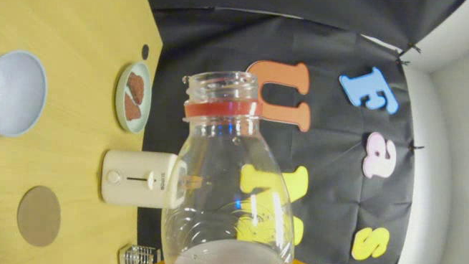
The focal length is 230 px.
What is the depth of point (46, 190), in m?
0.311
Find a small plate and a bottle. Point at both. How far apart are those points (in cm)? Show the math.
Small plate: pixel (132, 125), depth ≈ 62.6 cm
Bottle: pixel (228, 224), depth ≈ 9.2 cm
Offset in the image plane ≈ 32.1 cm
Depth offset = 62.6 - 9.2 = 53.4 cm
Total distance = √(offset in the image plane² + depth offset²) = √(32.1² + 53.4²) = 62.3 cm
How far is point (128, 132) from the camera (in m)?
0.635
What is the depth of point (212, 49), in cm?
87.7
